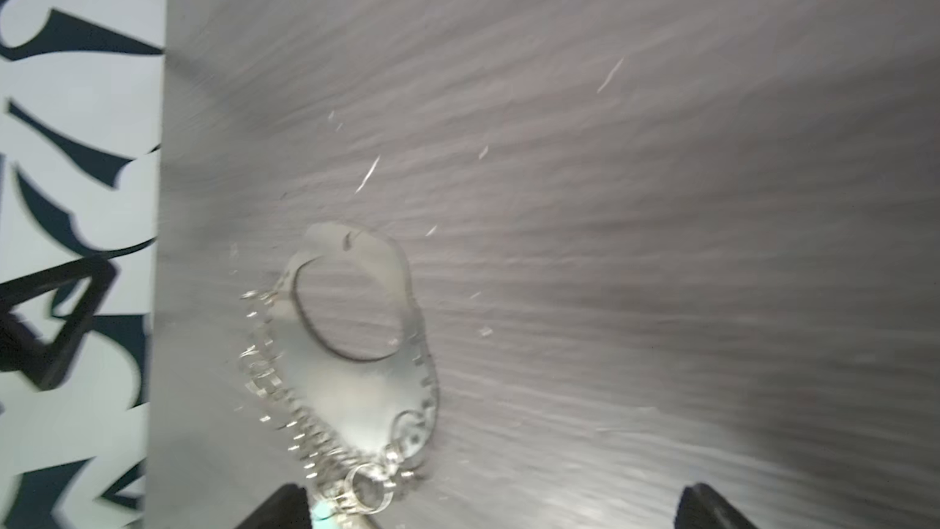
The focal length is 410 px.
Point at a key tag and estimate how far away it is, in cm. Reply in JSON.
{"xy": [357, 409], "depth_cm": 21.9}
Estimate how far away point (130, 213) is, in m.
0.53
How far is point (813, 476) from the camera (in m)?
0.10
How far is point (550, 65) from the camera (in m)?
0.15
